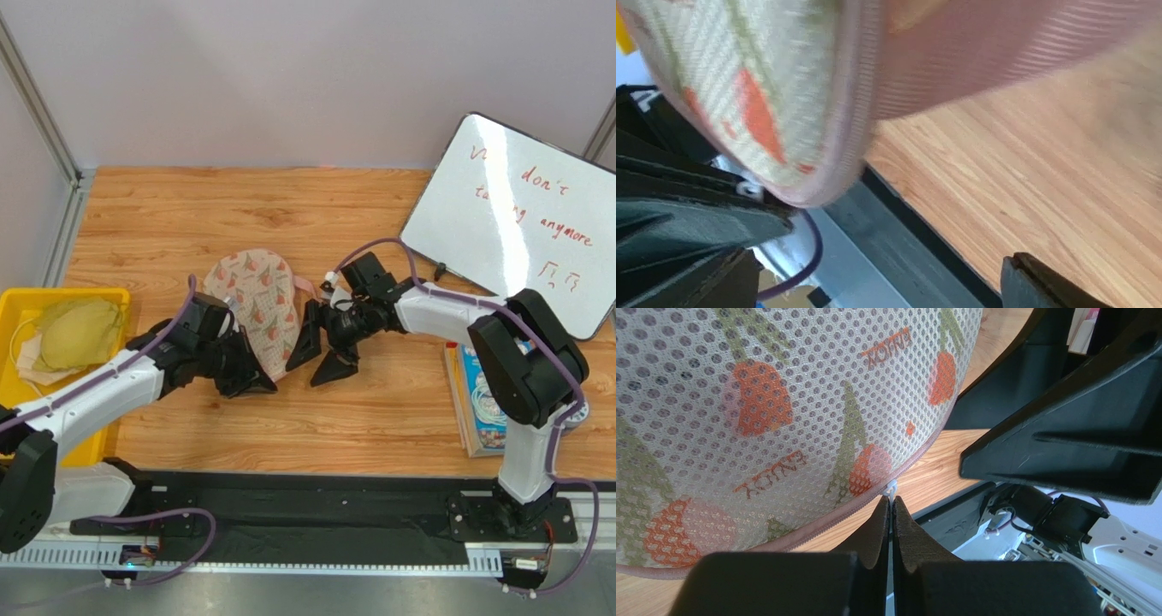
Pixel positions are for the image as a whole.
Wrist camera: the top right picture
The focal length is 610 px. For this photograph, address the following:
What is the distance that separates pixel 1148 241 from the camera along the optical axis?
16.8cm

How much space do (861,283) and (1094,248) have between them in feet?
1.305

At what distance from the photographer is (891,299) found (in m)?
0.499

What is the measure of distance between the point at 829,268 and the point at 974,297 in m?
0.375

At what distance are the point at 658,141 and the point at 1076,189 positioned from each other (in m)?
0.332

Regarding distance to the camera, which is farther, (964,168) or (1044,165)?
(964,168)

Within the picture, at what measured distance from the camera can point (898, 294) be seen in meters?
0.460

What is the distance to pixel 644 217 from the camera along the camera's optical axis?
0.180 meters

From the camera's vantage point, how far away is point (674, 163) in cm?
18.2

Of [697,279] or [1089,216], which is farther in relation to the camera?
[1089,216]

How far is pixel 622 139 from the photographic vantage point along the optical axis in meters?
0.180

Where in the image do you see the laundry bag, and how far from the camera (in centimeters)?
(736, 4), 10.8 centimeters

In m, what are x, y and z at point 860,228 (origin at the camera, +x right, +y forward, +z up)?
(-0.021, 0.436, -0.054)

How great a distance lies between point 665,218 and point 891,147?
0.448ft

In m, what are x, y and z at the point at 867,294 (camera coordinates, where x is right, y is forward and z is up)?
(-0.021, 0.575, -0.135)

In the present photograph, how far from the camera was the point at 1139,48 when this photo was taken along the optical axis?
0.426 feet

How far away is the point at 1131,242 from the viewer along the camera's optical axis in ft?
0.572

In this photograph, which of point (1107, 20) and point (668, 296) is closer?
point (668, 296)

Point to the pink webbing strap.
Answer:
[1076,4]
